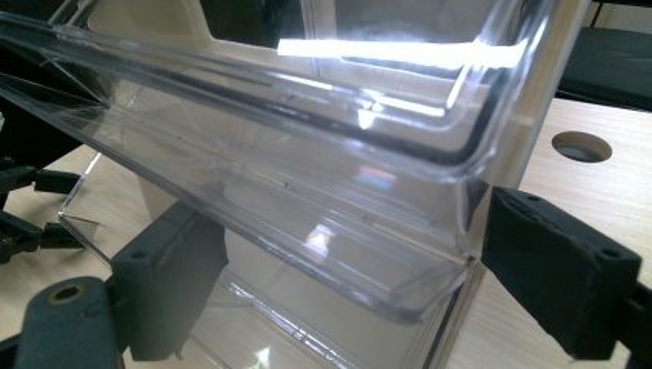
The range from the camera to the point at (48,197) is 15 inches.
Relative to the camera, the point at (488,297) sits at a depth of 9 inches.
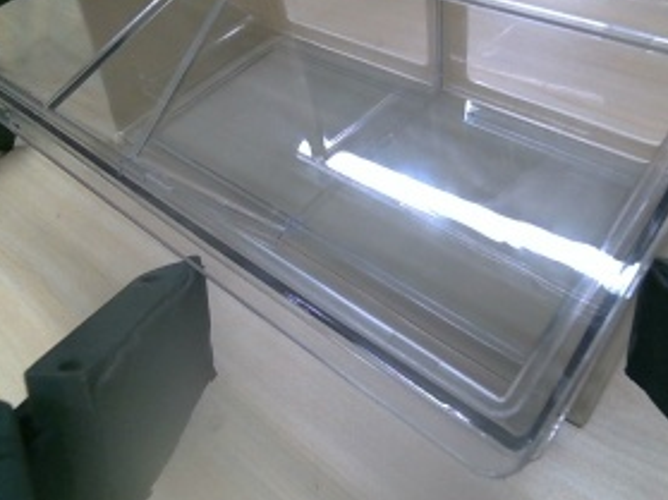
The range from the camera to the point at (384,230) is 9 inches.
Relative to the camera, the point at (381,429) sits at a depth of 7 inches.
